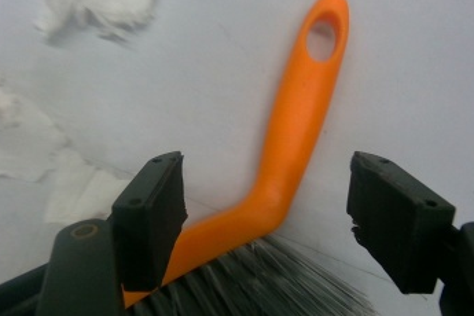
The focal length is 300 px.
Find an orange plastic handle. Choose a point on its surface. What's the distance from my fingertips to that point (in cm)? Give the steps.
Where the fingertips would meet: at (263, 173), depth ≈ 11.2 cm
Orange plastic handle: at (247, 221), depth ≈ 12.8 cm
Ahead = object depth − fingertip depth = 12.8 − 11.2 = 1.6 cm
Right of the fingertips ≈ -0.5 cm
Down from the fingertips ≈ 2.2 cm
Total distance = √(ahead² + right² + down²) = √(1.6² + (-0.5)² + 2.2²) = 2.8 cm
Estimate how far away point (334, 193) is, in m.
0.146
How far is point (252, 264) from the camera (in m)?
0.131
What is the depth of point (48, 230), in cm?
14.5
